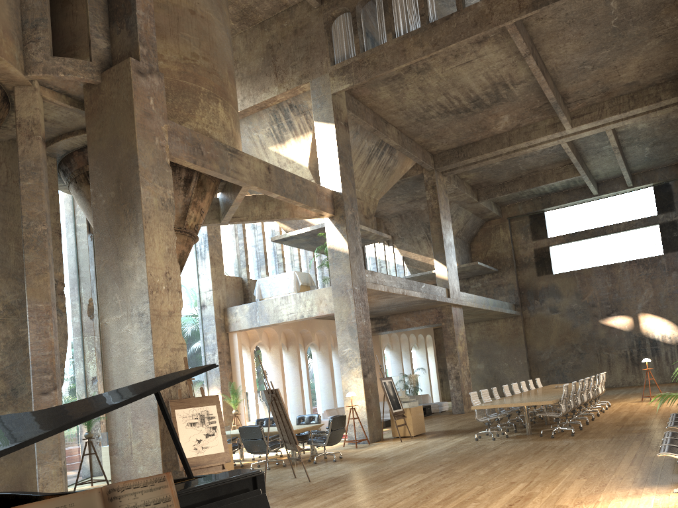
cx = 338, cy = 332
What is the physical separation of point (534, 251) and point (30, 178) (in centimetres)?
2444

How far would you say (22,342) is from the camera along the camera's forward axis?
10.1 meters

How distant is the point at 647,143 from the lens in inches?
875

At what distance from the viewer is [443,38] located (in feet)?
43.2

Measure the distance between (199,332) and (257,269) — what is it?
27.3 feet

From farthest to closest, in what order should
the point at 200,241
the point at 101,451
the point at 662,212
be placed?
the point at 662,212 > the point at 200,241 > the point at 101,451

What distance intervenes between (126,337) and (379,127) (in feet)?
38.6

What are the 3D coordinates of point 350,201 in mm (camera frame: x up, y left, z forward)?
(3336, -294, 14781)

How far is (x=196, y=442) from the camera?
7.73 metres

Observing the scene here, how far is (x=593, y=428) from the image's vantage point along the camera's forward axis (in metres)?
12.2

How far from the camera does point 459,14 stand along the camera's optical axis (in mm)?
12976

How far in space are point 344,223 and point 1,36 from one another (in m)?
8.18

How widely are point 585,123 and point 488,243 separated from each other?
11.1m

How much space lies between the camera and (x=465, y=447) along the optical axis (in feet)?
37.6

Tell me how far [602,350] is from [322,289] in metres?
17.1

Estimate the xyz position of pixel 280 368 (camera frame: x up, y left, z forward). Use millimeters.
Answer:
(-1147, 1856, 18433)

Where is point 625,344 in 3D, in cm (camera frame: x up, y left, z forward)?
(-53, -1291, 2624)

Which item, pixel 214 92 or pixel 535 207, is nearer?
pixel 214 92

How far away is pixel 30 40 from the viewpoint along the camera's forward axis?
836 cm

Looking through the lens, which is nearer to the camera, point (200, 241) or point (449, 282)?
point (200, 241)

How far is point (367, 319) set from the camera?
14682mm

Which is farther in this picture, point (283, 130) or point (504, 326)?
point (504, 326)

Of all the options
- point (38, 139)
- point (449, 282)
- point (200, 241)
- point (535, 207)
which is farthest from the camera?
point (535, 207)
